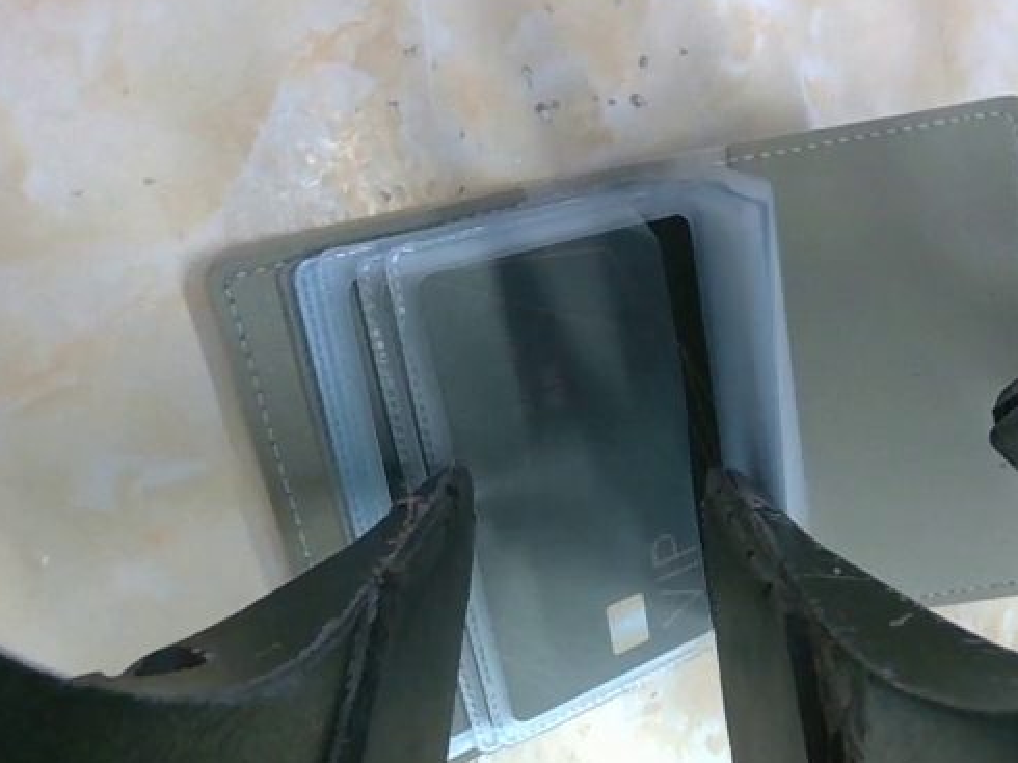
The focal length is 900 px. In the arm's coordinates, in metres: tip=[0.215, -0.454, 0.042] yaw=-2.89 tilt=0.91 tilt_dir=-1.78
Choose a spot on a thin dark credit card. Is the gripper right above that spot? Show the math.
Thin dark credit card: at (549, 323)
Going straight down, the gripper lands at: (543, 477)
Offset right in the image ≈ 0.000 m
Offset up in the image ≈ 0.028 m
Image right, in the arm's axes = (cos(yaw), sin(yaw)) = (cos(-2.89), sin(-2.89)) = (-0.969, -0.249)
Image up, in the arm's axes = (-sin(yaw), cos(yaw)) = (0.249, -0.969)
Move = offset right · image right + offset up · image up = 0.000 · (-0.969, -0.249) + 0.028 · (0.249, -0.969) = (0.007, -0.027) m
Target = tip + move = (0.215, -0.454) + (0.007, -0.027) = (0.222, -0.481) m
Distance to move = √(0.007² + (-0.027)²) = 0.028 m
Lined up (within 0.02 m)? 0.028 ≥ 0.02, so no
